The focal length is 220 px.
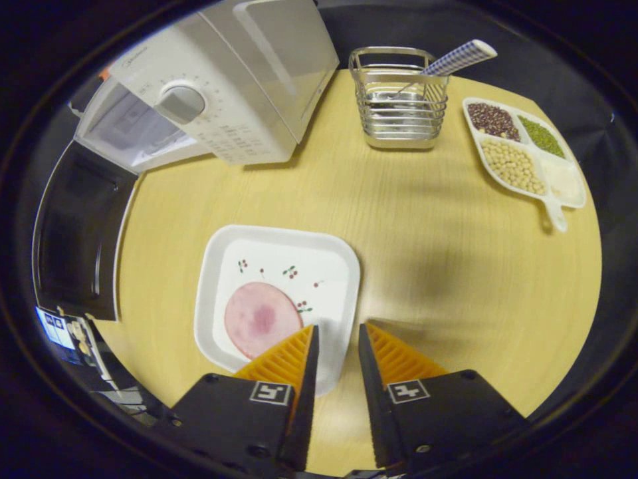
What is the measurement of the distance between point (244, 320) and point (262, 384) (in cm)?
10.3

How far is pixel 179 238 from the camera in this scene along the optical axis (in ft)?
0.752

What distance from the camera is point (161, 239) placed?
0.242 m

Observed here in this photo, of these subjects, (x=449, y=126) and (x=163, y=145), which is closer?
(x=449, y=126)

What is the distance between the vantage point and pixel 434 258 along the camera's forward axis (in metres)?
0.142

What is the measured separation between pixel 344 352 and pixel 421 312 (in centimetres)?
6.4

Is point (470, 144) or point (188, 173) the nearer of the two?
point (470, 144)

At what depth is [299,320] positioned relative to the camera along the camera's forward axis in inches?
5.87

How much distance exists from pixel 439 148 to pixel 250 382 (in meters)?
0.236

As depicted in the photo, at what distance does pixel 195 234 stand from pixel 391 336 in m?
0.232

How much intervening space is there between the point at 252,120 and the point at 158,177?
1.037ft

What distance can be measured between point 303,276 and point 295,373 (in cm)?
8.7

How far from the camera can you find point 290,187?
196mm

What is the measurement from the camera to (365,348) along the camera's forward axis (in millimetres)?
106

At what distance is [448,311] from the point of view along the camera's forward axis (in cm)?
12.7

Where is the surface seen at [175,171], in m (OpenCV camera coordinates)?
(-0.241, -0.128, 0.280)

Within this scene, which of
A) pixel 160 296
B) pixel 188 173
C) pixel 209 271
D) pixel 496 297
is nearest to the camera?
pixel 496 297

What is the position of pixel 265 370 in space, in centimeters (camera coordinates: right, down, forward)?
(-2.7, 7.2, 8.3)

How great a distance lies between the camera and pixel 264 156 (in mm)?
176

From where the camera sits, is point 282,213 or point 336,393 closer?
point 336,393

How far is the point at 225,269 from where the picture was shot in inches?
7.31

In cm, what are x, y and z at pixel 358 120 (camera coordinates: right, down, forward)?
(4.0, -14.4, 19.2)

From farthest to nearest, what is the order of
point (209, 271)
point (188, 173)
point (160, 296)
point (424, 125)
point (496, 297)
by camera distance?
point (188, 173) → point (160, 296) → point (209, 271) → point (424, 125) → point (496, 297)
